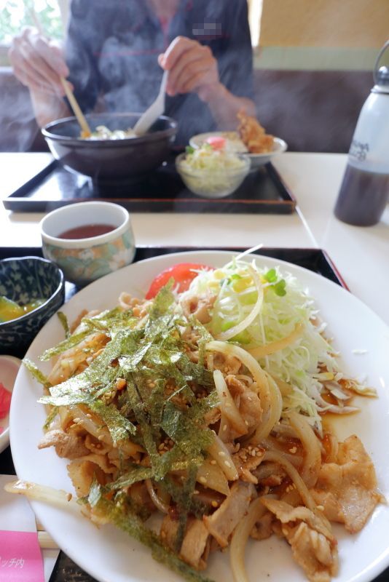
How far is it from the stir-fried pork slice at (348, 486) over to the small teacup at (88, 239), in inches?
It's about 10.7 inches.
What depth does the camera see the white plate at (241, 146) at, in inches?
The camera is 23.9 inches from the white plate at (241, 146).
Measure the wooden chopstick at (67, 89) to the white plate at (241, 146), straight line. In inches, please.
10.2 inches
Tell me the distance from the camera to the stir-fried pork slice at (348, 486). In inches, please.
Somewhere near 10.2 inches.
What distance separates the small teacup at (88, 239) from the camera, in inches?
Somewhere near 14.4 inches.
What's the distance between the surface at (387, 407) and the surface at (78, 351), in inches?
roughly 8.8 inches
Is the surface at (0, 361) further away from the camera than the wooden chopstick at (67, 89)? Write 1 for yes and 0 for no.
0
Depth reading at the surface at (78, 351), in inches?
Estimated at 12.2 inches.
